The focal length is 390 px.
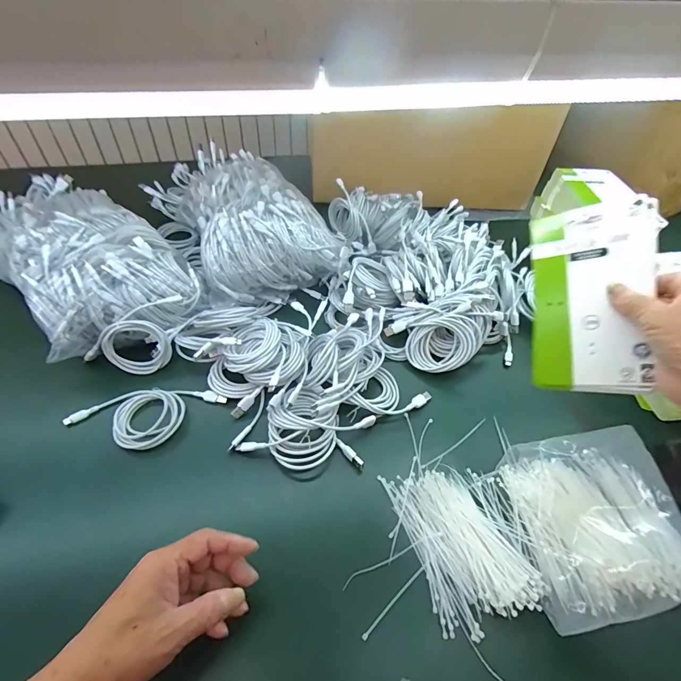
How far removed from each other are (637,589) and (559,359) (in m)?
0.234

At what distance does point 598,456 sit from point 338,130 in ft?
2.283

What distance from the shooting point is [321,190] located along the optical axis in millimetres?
824

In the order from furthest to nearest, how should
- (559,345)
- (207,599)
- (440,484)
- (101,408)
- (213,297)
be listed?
(213,297) > (101,408) > (440,484) > (559,345) > (207,599)

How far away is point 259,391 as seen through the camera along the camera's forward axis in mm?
522

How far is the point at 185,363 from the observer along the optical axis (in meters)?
0.596

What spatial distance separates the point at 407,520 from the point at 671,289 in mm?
344

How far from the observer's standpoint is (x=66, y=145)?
3.990 ft

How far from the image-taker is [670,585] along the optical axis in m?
0.386

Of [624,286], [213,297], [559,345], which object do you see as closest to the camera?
[624,286]

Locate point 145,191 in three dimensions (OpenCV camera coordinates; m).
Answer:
(-0.360, -0.275, 0.717)

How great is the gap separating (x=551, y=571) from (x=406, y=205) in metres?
0.585

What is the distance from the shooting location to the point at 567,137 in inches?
28.81

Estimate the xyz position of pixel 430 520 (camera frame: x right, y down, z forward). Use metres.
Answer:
(0.098, 0.197, 0.426)

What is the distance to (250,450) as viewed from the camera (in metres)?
0.471

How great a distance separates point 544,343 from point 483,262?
0.737 feet

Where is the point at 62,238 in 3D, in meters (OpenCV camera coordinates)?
(-0.404, -0.149, 0.565)

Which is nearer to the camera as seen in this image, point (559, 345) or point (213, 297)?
point (559, 345)

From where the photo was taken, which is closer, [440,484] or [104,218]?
[440,484]

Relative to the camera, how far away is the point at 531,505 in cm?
42.7

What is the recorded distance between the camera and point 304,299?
662mm

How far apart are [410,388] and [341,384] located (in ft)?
0.368

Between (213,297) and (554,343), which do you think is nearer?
(554,343)
